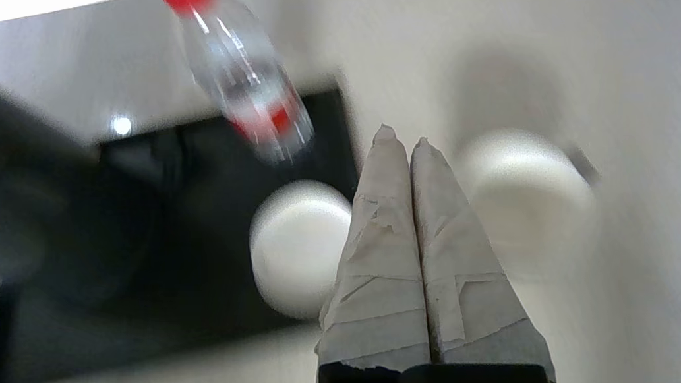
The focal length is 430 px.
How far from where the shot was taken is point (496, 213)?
37.9 cm

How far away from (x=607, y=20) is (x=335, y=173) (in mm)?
321

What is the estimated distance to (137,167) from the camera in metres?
0.450

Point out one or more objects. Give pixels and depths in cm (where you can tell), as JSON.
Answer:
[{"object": "black cup", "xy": [45, 202], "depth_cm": 31.9}, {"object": "clear bottle", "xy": [238, 86]}, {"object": "small white saucer", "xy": [300, 243], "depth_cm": 39.5}]

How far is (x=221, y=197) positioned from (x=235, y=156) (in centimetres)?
4.4

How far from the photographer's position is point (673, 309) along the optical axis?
327 millimetres

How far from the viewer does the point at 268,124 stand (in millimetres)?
383

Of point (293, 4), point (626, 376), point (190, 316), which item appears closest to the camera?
point (626, 376)

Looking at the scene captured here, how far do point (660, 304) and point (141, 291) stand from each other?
17.85 inches

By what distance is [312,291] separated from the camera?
378 mm

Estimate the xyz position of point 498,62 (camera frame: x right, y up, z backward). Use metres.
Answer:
(0.161, 0.131, -0.422)

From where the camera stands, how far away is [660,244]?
1.127ft

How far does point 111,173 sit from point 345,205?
0.692 ft

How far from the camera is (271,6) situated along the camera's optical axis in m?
0.496

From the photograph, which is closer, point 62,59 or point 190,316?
point 190,316

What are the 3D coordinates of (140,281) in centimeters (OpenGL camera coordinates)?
(-18.6, -8.4, -41.2)

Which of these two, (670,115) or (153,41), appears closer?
(670,115)

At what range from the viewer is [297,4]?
1.605 feet
